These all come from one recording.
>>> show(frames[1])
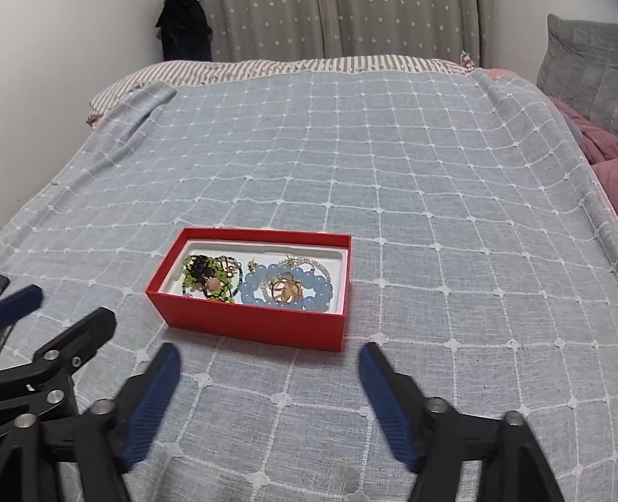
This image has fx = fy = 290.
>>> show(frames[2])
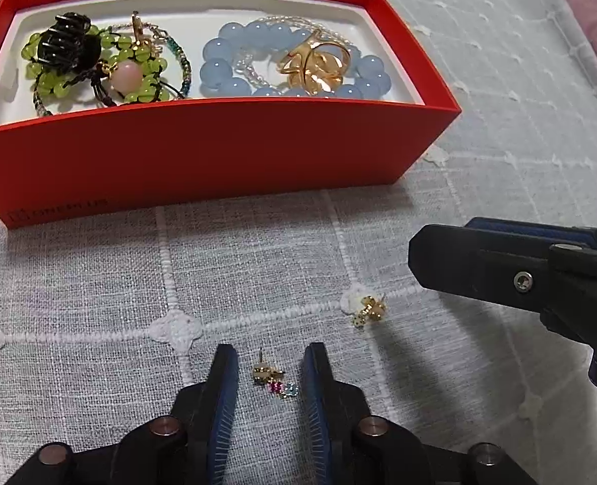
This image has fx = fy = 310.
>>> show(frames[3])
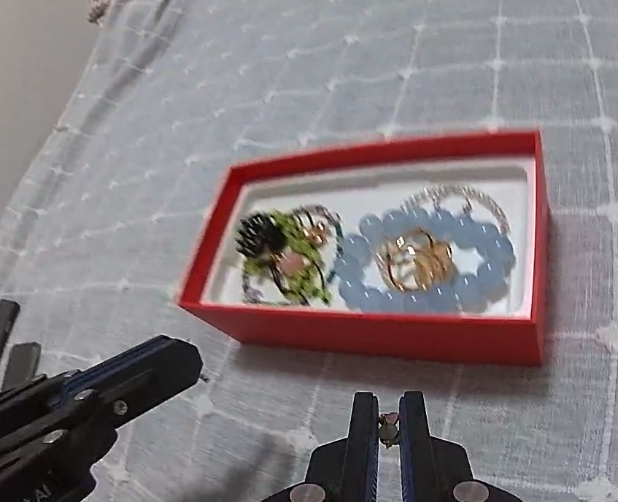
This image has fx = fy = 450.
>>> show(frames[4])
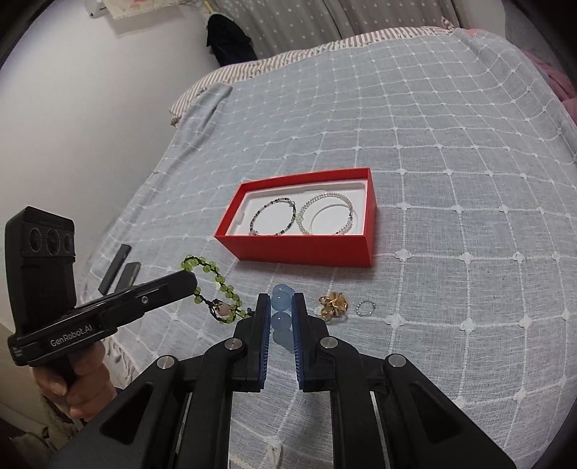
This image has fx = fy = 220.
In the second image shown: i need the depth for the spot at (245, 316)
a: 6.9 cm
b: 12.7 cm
b
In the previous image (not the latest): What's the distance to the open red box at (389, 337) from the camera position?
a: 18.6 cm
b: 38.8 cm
a
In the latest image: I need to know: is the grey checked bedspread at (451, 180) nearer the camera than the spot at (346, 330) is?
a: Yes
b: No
b
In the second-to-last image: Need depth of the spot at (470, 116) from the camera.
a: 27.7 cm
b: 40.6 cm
a
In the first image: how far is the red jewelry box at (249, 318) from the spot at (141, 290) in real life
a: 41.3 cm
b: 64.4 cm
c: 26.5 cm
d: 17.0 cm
d
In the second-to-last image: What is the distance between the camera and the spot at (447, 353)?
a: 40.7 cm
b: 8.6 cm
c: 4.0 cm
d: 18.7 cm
d
